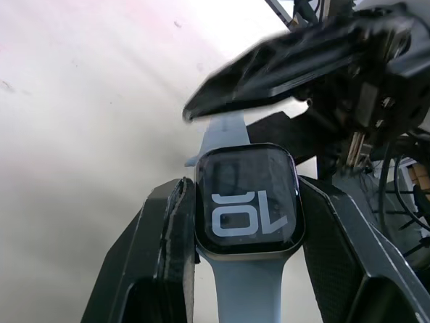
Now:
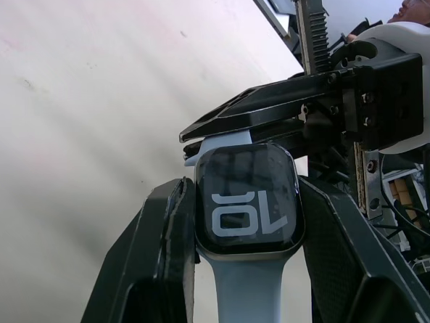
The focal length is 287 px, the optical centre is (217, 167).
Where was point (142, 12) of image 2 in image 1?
[133, 4]
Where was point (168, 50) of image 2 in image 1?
[161, 42]
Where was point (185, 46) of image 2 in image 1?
[179, 36]
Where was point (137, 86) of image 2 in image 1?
[128, 81]
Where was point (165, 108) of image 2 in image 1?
[159, 102]
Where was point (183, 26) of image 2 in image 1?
[178, 16]
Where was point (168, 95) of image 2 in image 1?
[162, 89]
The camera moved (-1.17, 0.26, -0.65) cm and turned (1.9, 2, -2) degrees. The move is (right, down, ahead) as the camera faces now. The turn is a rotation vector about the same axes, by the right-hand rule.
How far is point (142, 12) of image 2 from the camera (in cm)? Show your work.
Same point in image 1: (133, 4)
Lens distortion: small
With the camera's turn undone = (133, 4) rotated by (-1.9, -2, 2) degrees = (129, 12)
Disparity in x = 129 - 142 = -13 px
Pixels from centre = 129 - 217 = -88 px
Depth = (focal length * move right - pixels from centre * move ahead) / disparity = (287 * (-1.17) - (-88) * (-0.65)) / (-13) = (-335.79 - 57.2) / (-13) = -392.99 / (-13) = 30.2 cm
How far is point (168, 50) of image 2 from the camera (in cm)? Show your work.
Same point in image 1: (161, 42)
Lens distortion: small
With the camera's turn undone = (161, 42) rotated by (-1.9, -2, 2) degrees = (156, 50)
Disparity in x = 156 - 168 = -12 px
Pixels from centre = 156 - 217 = -61 px
Depth = (focal length * move right - pixels from centre * move ahead) / disparity = (287 * (-1.17) - (-61) * (-0.65)) / (-12) = (-335.79 - 39.65) / (-12) = -375.44 / (-12) = 31.3 cm
